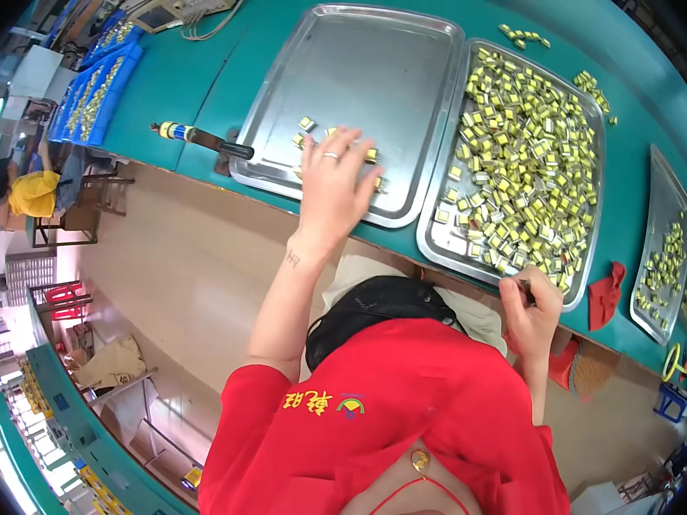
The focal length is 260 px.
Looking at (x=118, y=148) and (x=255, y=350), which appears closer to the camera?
(x=255, y=350)

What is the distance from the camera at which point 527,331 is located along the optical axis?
0.697 ft

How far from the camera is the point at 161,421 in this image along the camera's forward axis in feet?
4.32

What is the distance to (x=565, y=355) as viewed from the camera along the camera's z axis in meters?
0.65

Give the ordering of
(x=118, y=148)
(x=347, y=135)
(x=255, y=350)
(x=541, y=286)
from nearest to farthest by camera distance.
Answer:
(x=541, y=286) → (x=347, y=135) → (x=255, y=350) → (x=118, y=148)

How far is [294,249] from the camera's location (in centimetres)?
30.1

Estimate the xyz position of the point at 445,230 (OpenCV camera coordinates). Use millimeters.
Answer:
(137, -36, 334)

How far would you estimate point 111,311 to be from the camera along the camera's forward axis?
1.53 meters

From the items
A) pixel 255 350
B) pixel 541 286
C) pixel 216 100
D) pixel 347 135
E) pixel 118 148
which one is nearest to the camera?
pixel 541 286

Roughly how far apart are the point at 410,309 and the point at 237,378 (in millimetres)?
272

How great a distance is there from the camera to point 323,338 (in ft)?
1.48

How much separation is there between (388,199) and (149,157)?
0.51 metres

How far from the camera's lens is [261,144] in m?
0.37

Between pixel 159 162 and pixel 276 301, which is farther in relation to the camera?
pixel 159 162

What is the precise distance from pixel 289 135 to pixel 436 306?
13.89 inches

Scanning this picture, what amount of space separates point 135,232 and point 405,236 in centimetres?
177.5

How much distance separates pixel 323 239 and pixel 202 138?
0.21 m

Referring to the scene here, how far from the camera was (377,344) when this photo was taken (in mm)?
265

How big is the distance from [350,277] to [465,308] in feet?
0.75

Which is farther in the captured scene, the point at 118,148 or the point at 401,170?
the point at 118,148

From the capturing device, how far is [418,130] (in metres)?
0.33

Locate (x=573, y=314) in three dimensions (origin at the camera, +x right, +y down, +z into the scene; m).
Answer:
(0.367, 0.088, 0.291)

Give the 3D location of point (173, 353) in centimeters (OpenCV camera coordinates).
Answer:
(-107.7, 60.7, 133.4)
